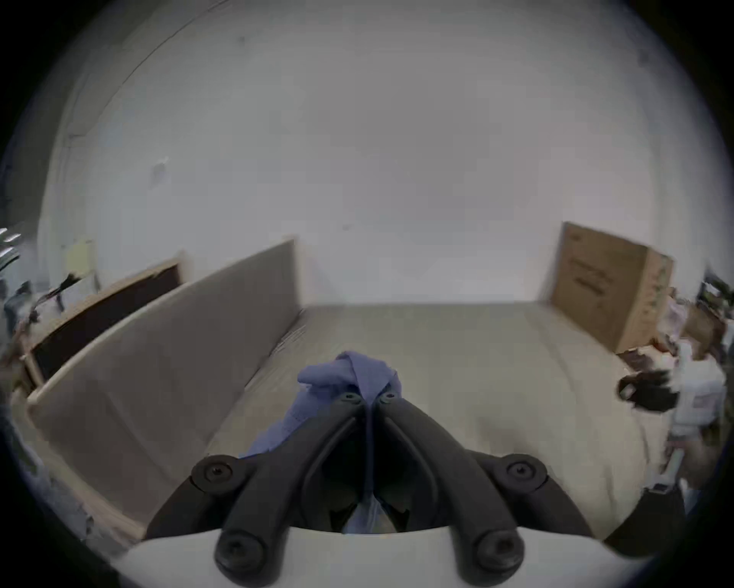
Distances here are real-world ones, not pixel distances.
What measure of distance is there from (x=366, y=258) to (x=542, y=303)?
111.9 cm

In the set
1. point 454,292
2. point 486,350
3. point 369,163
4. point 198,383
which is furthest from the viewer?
point 454,292

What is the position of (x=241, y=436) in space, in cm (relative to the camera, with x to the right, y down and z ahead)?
(-32.7, 36.7, 42.4)

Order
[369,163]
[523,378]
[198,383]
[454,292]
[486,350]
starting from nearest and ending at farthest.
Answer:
[198,383] → [523,378] → [486,350] → [369,163] → [454,292]

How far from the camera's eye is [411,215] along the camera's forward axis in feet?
3.200

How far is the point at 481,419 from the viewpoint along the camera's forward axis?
457mm

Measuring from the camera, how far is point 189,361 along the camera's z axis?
0.380 meters

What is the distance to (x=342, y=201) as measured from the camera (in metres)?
0.977

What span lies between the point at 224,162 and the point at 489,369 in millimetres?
1608

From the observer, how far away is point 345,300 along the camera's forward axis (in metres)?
1.166

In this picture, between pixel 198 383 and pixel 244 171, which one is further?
pixel 244 171

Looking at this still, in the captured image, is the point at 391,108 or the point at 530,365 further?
the point at 391,108

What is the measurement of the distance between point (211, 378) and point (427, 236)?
1025mm

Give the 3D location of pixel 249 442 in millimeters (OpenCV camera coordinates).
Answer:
(-296, 369, 413)

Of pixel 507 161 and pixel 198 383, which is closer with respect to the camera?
pixel 198 383

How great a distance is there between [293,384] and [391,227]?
0.797 metres

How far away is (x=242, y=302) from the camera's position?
1.999 feet

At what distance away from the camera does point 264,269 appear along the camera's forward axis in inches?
29.46

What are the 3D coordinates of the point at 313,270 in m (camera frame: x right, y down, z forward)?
(-0.286, -0.129, 1.117)

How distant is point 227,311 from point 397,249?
2.594ft

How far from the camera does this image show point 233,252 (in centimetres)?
111.2

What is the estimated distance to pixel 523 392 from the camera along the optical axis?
507 millimetres

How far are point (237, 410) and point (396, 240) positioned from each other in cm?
95.2
